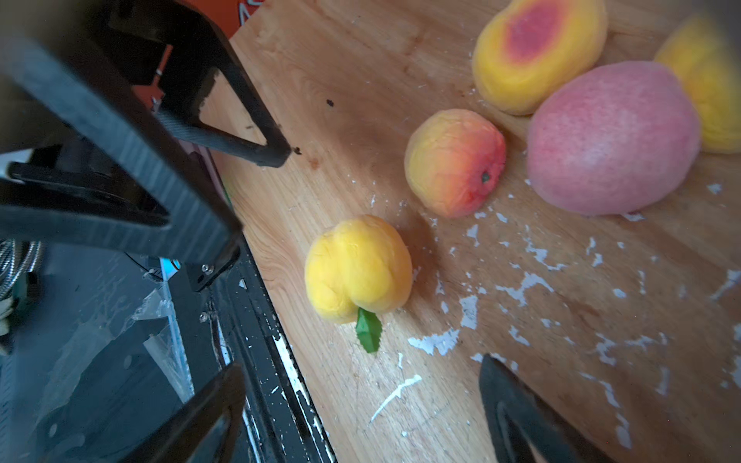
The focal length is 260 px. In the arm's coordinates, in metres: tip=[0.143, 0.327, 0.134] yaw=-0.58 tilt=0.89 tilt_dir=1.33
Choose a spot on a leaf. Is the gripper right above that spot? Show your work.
Leaf: at (369, 331)
Going straight down, the gripper lands at: (423, 352)
Gap right in the picture ≈ -0.025 m
Gap up in the picture ≈ 0.014 m
Picture right, in the arm's axes = (cos(yaw), sin(yaw)) = (cos(-0.58), sin(-0.58)) = (0.836, -0.548)
Picture up, in the arm's axes = (-sin(yaw), cos(yaw)) = (0.548, 0.836)
Move = gap right · picture right + gap up · picture up = -0.025 · (0.836, -0.548) + 0.014 · (0.548, 0.836) = (-0.013, 0.025) m
Goal = tip + move = (0.143, 0.327) + (-0.013, 0.025) = (0.130, 0.352) m
Distance to move = √((-0.013)² + 0.025²) = 0.028 m
Lined up (within 0.02 m)? 0.028 ≥ 0.02, so no
